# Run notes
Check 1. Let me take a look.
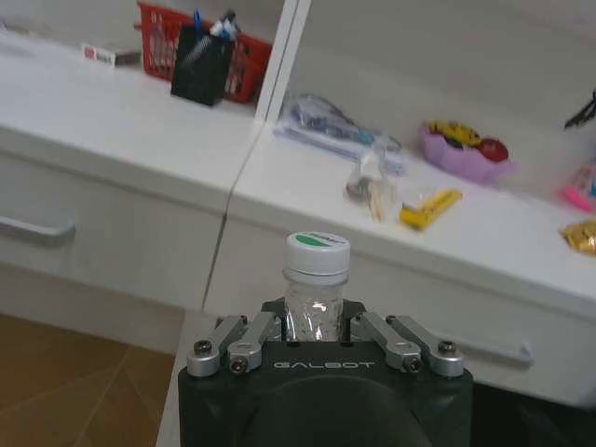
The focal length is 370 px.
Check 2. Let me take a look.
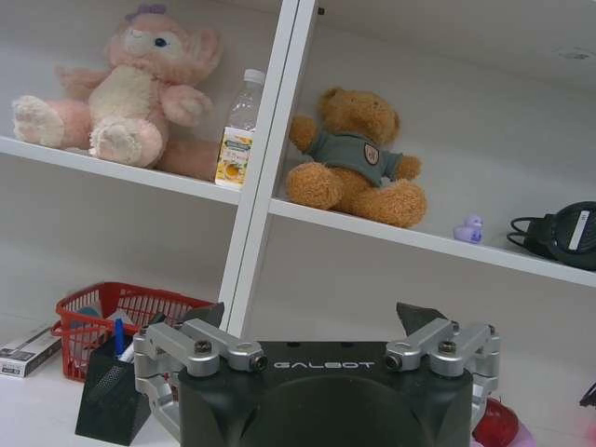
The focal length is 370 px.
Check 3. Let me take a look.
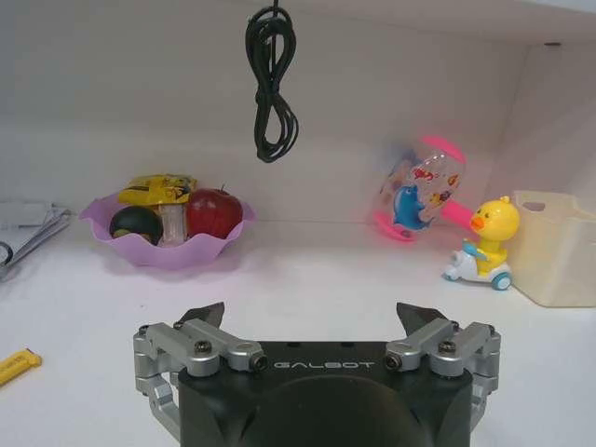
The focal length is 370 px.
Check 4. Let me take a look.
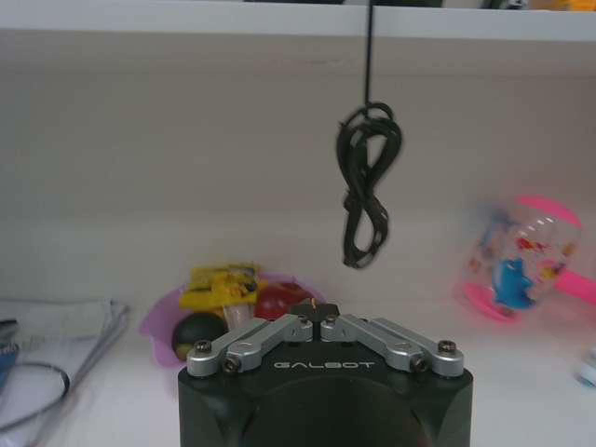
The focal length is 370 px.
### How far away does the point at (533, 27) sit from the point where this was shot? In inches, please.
9.5 inches.

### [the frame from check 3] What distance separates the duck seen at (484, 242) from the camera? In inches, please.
18.9 inches.

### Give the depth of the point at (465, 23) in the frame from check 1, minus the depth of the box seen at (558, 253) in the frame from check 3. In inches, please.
11.1 inches.

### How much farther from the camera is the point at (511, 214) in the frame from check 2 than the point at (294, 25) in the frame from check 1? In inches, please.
5.4 inches.

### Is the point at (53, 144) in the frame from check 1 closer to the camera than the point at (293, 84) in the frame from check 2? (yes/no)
Yes.

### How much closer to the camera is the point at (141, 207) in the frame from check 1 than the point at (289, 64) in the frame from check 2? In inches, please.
4.8 inches.

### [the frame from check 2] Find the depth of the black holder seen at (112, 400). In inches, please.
17.9 inches.

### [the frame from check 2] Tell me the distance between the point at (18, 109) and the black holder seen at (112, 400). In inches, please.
15.7 inches.

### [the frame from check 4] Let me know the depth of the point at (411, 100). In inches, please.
18.8 inches.

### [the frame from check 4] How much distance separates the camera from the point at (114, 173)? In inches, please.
18.7 inches.

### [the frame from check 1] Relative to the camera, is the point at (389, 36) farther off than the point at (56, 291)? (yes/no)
No.

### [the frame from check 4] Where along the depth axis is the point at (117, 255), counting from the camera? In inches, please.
20.0 inches.

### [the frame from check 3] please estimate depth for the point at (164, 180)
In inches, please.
19.7 inches.

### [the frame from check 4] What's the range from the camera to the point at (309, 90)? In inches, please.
18.2 inches.

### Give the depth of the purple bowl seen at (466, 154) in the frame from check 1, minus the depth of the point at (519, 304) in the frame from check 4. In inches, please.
7.3 inches.

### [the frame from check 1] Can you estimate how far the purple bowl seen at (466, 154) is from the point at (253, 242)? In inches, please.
19.7 inches.

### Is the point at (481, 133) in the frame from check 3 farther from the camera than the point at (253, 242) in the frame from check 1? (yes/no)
Yes.

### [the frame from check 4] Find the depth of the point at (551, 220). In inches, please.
18.1 inches.

